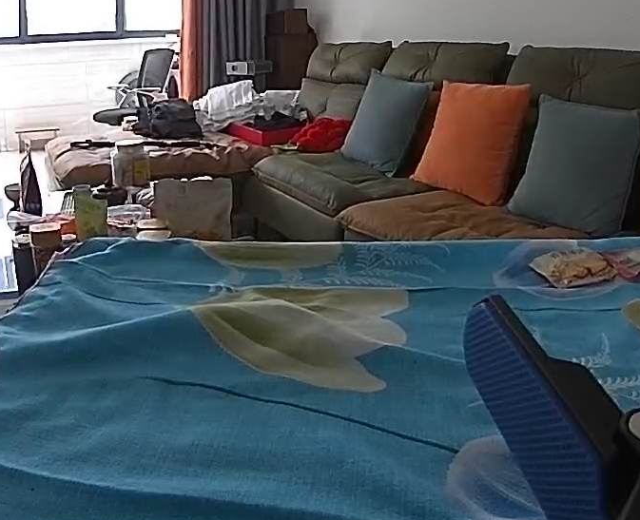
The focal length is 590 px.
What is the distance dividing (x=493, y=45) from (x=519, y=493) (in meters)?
2.12

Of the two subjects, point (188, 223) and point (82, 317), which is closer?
point (82, 317)

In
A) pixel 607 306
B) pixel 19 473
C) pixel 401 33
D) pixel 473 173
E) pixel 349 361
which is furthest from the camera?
pixel 401 33

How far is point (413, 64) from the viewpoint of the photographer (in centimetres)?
236.8

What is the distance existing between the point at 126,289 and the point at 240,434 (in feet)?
0.62

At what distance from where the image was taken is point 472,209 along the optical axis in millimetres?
1728

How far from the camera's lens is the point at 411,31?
2.67 metres

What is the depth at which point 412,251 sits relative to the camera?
47.9 cm

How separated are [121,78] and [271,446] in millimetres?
4858

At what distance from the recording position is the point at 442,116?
196.3 cm

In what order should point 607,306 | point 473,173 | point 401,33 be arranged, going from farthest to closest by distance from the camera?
point 401,33
point 473,173
point 607,306

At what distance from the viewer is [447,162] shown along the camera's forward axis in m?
1.92

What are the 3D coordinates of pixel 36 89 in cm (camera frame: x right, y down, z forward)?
(-231.9, -134.2, 422.4)

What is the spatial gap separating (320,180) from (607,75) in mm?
1021

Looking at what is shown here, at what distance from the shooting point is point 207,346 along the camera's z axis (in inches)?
13.32

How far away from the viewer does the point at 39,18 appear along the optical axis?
404.3 centimetres

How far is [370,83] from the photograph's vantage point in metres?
2.36

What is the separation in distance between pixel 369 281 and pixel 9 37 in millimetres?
4642

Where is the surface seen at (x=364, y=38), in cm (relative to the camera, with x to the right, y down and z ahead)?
(26.7, -120.0, 303.5)

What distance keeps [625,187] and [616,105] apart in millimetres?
304

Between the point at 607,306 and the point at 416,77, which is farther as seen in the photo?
the point at 416,77

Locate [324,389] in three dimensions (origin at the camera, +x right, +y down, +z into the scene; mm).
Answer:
(4, 72, 319)

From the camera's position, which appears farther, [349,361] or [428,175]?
[428,175]
